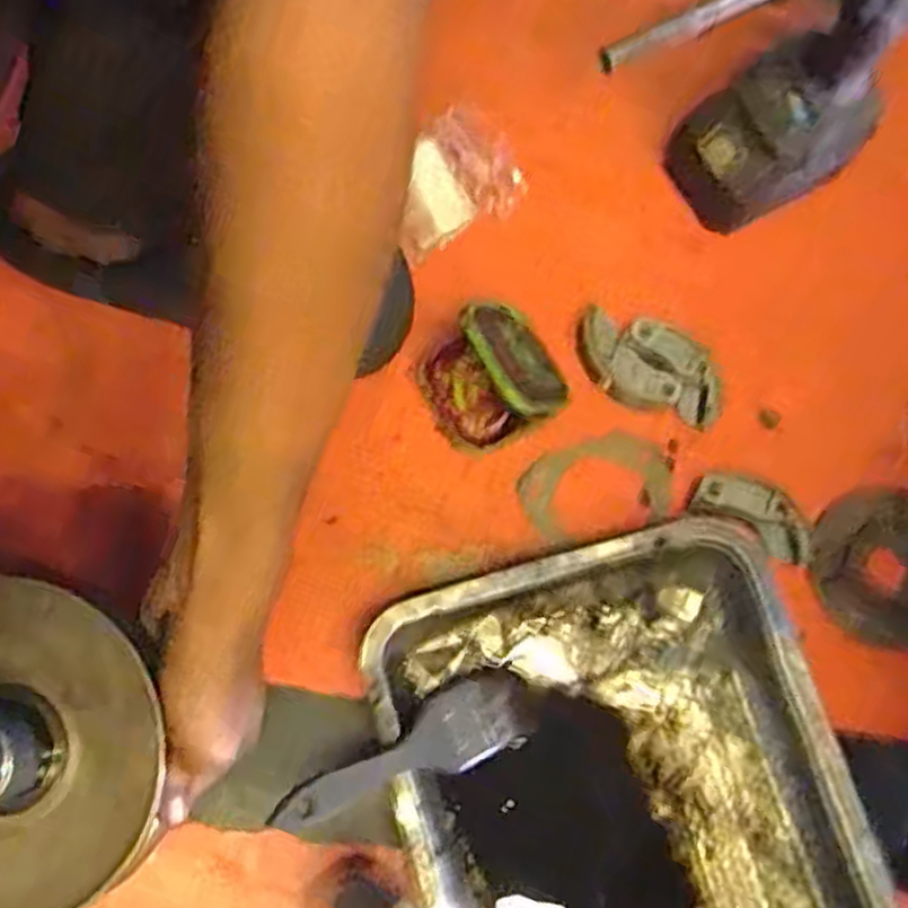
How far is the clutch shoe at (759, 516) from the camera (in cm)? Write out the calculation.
Opposite edges: (695, 483), (807, 550)
Actual size across the view ~ 8.6 cm
Size in pixels = sqrt((807 - 695)**2 + (550 - 483)**2) = 131 px
Focal length ~ 870 px
Distance from the camera = focal length * actual size / size in pixels = 870 * 8.6 / 131 = 57.1 cm
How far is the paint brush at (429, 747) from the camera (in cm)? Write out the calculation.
Opposite edges: (268, 826), (528, 691)
Actual size across the view ~ 17.0 cm
Size in pixels = sqrt((528 - 268)**2 + (826 - 691)**2) = 293 px
Distance from the camera = focal length * actual size / size in pixels = 870 * 17.0 / 293 = 50.5 cm
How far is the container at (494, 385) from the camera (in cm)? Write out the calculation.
Opposite edges: (465, 306), (537, 426)
Actual size across the view ~ 9.1 cm
Size in pixels = sqrt((537 - 465)**2 + (426 - 306)**2) = 140 px
Distance from the camera = focal length * actual size / size in pixels = 870 * 9.1 / 140 = 56.5 cm
